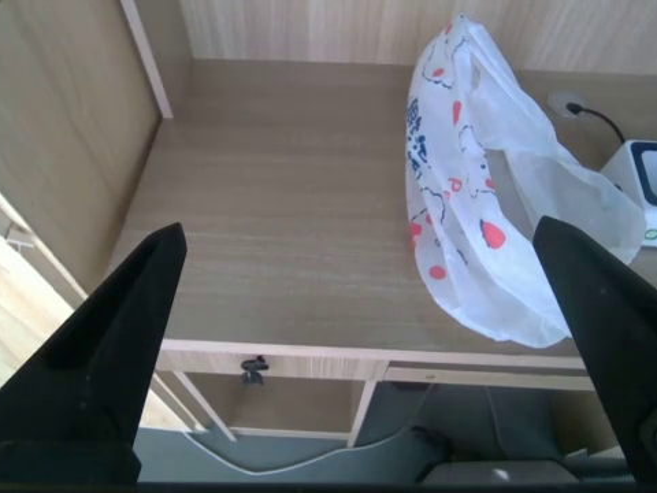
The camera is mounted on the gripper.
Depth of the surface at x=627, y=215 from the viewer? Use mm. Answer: Looks like 481 mm.
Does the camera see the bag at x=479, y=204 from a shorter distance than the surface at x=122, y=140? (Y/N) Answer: Y
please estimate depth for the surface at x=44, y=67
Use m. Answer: Roughly 0.391 m.
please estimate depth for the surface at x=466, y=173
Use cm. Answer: I'd say 42.6 cm.
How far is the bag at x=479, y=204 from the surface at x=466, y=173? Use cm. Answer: About 3.5 cm apart.
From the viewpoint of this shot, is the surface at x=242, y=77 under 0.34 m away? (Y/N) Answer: N
